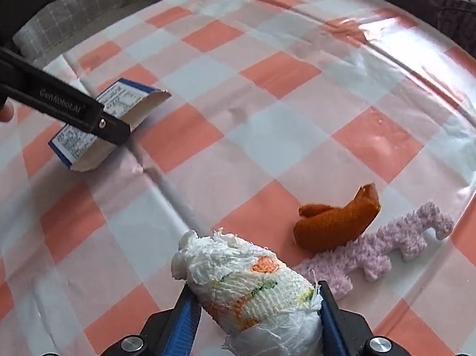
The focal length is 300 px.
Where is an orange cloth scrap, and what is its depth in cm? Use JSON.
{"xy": [337, 223], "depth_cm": 15.9}
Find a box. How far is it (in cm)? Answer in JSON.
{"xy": [124, 97], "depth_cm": 20.6}
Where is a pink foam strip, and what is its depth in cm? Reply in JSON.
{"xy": [383, 249], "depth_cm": 16.3}
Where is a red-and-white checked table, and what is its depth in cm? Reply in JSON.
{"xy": [259, 96], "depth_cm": 23.5}
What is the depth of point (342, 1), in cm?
31.3
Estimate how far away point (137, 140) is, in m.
0.224
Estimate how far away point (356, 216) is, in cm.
15.8
